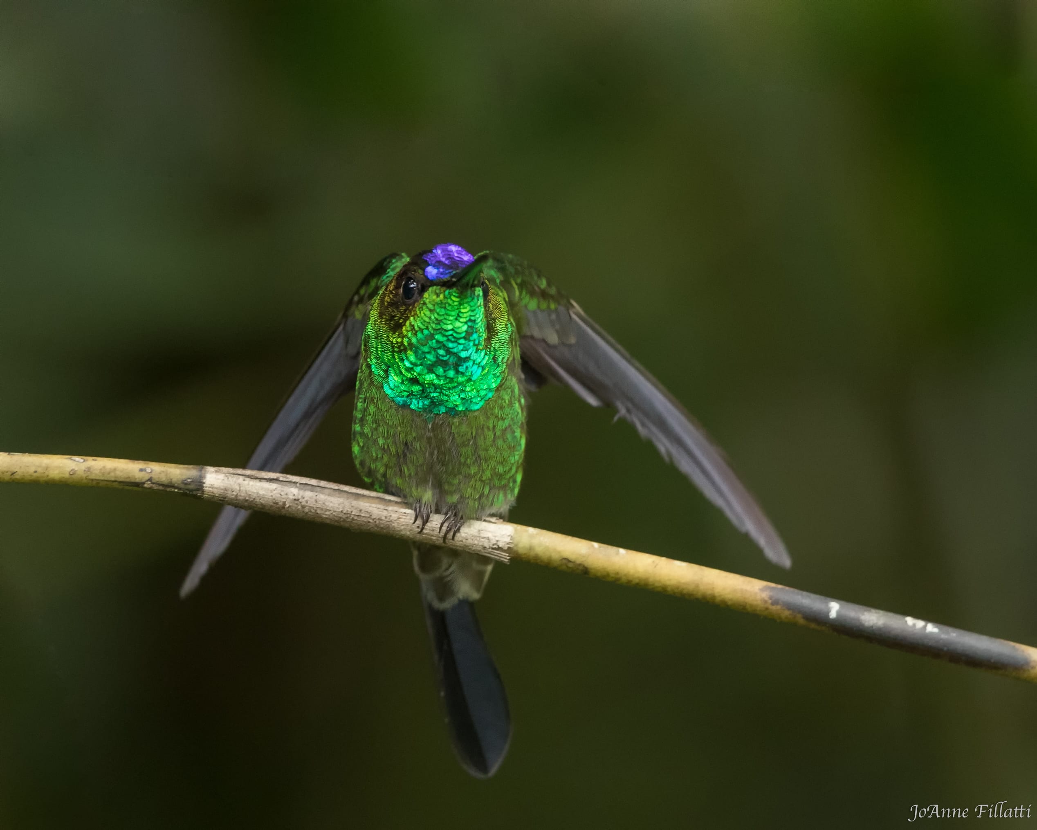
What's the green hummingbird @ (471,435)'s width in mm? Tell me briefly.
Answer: Close to 91 mm.
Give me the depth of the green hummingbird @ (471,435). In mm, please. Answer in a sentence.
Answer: It's 201 mm away.
